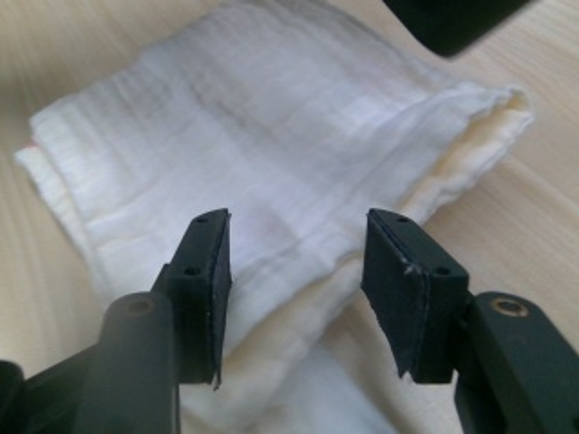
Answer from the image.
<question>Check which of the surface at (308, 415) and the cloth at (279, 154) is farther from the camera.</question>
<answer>the cloth at (279, 154)</answer>
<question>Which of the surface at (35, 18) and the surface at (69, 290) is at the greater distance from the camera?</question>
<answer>the surface at (35, 18)</answer>
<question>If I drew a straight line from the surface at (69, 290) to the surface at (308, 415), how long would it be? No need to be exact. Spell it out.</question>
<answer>ten centimetres</answer>
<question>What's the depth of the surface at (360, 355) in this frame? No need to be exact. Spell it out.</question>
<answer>twelve centimetres</answer>
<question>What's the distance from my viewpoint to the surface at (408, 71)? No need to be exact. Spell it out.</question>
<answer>sixteen centimetres</answer>
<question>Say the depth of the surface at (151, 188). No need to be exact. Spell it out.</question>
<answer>fourteen centimetres</answer>
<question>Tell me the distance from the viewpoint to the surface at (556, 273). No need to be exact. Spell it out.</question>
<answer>thirteen centimetres</answer>
